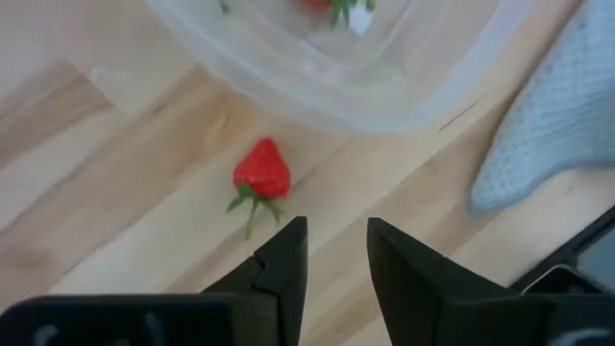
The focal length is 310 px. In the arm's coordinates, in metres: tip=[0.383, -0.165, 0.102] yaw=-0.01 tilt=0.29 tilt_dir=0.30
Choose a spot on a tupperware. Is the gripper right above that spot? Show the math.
Tupperware: at (365, 86)
Where the gripper would land: (280, 161)
Offset right in the image: about 0.059 m
Offset up in the image: about 0.051 m
Image right, in the arm's axes = (cos(yaw), sin(yaw)) = (cos(-0.01), sin(-0.01)) = (1.000, -0.010)
Image up, in the arm's axes = (-sin(yaw), cos(yaw)) = (0.010, 1.000)
Move = offset right * image right + offset up * image up = 0.059 * (1.000, -0.010) + 0.051 * (0.010, 1.000) = (0.060, 0.050) m
Goal = tip + move = (0.383, -0.165) + (0.060, 0.050) = (0.443, -0.115) m
Distance to move = sqrt(0.060^2 + 0.050^2) = 0.078 m
Lined up (within 0.02 m)? 0.078 >= 0.02, so no
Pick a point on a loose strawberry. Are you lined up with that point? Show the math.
Loose strawberry: at (261, 173)
Where the gripper would land: (280, 161)
Offset right in the image: about -0.015 m
Offset up in the image: about -0.002 m
Image right, in the arm's axes = (cos(yaw), sin(yaw)) = (cos(-0.01), sin(-0.01)) = (1.000, -0.010)
Image up, in the arm's axes = (-sin(yaw), cos(yaw)) = (0.010, 1.000)
Move = offset right * image right + offset up * image up = -0.015 * (1.000, -0.010) + (-0.002) * (0.010, 1.000) = (-0.015, -0.002) m
Goal = tip + move = (0.383, -0.165) + (-0.015, -0.002) = (0.368, -0.167) m
Distance to move = sqrt((-0.015)^2 + (-0.002)^2) = 0.015 m
Lined up (within 0.02 m)? 0.015 < 0.02, so yes
